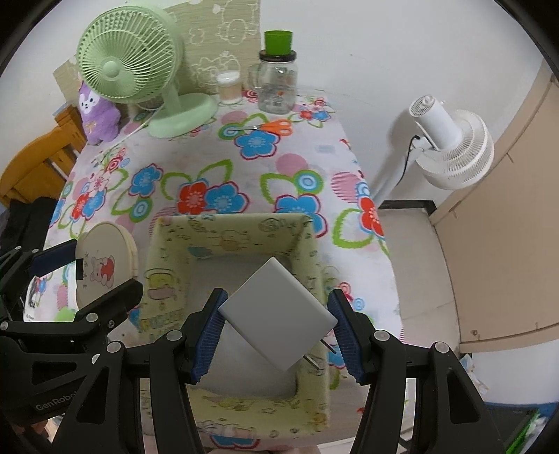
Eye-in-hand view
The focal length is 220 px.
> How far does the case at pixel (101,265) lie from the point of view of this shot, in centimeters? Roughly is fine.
12 cm
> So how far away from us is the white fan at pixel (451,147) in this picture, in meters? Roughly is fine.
0.41 m
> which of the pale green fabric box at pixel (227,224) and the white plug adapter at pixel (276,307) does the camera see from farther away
The pale green fabric box
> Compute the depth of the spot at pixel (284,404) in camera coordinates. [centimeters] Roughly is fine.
17 cm
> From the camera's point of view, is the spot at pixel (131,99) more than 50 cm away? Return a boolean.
False
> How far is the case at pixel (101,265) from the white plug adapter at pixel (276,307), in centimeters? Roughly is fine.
13 cm
